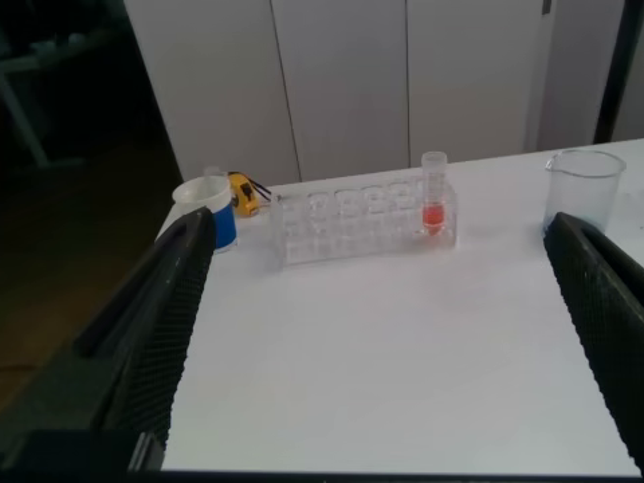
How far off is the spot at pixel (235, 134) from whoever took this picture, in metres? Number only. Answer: 1.379
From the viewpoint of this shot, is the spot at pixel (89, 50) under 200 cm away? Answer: No.
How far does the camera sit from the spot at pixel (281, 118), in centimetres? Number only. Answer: 143.7
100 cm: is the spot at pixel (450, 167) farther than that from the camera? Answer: No.
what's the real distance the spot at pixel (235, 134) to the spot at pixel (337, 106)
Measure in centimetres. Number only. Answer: 34.6
